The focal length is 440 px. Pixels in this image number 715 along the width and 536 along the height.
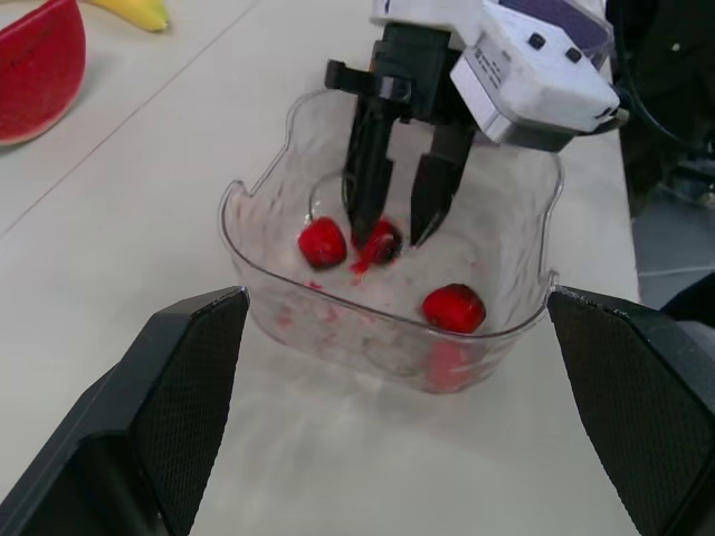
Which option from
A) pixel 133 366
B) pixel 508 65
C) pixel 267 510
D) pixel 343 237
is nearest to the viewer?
pixel 133 366

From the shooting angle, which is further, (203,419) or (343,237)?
(343,237)

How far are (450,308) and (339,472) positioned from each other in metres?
0.101

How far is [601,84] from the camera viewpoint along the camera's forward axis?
0.143 meters

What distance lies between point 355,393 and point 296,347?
0.040 m

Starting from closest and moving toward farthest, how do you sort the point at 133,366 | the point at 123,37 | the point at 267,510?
1. the point at 133,366
2. the point at 267,510
3. the point at 123,37

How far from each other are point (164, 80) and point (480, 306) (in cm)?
33.0

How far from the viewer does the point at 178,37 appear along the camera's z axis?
0.422m

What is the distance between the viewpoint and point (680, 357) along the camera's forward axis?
0.213 ft

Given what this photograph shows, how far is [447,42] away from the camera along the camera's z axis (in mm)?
172

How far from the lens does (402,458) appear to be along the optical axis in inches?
8.22

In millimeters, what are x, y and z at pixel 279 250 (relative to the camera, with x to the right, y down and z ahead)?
(-50, -11, 271)

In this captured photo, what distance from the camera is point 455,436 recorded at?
0.715 feet

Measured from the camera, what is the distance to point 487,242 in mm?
296

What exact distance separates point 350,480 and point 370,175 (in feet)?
0.494

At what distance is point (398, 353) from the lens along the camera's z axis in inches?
9.35

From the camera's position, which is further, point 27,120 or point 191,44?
point 191,44

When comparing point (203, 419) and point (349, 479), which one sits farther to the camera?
point (349, 479)

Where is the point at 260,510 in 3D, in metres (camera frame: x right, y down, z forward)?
(-0.044, 0.105, 0.189)

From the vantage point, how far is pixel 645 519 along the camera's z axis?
6.8 centimetres

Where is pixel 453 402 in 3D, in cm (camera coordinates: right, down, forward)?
(4.8, 6.9, 22.8)

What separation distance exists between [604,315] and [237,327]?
71mm

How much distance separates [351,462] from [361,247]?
0.123 meters
